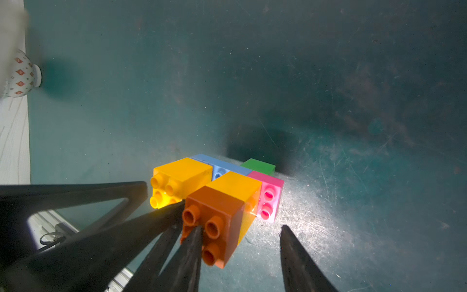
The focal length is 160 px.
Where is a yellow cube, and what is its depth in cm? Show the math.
Position in the image: (179, 177)
Opposite edges: (153, 189), (212, 169)
Apparent size = sqrt((212 - 153)**2 + (189 - 169)**2) = 62 px
True size ~ 4.6 cm
Depth = focal length * true size / apparent size = 160 * 4.6 / 62 = 11.9 cm
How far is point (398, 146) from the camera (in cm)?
14.3
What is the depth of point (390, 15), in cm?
13.7
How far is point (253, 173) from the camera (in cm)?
13.6
